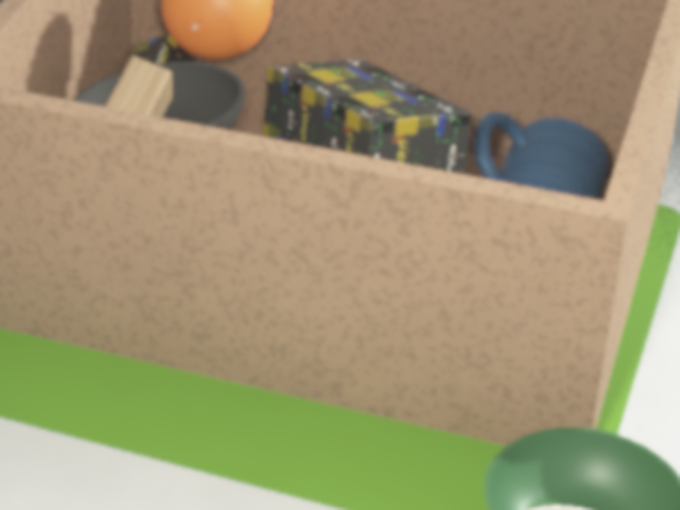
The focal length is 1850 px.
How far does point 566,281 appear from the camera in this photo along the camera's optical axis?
39.61 inches

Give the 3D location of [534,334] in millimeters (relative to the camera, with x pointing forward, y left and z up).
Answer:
(1033, -105, -43)

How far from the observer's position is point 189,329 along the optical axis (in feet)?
3.617

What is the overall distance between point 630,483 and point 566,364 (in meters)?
0.075

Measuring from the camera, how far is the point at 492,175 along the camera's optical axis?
117.5 cm

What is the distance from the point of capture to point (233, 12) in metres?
1.165

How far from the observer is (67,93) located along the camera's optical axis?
123.9cm

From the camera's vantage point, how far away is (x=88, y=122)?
1.034m

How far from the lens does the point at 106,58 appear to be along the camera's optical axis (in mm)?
1301

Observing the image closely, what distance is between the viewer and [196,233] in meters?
1.058

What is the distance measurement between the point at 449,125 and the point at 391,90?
0.054m

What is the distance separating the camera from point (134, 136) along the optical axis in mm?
1031

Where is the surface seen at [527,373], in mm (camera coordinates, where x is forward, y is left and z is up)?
(1050, -103, -66)

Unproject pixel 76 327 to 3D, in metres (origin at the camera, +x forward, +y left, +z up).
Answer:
(1.128, 0.161, -0.044)
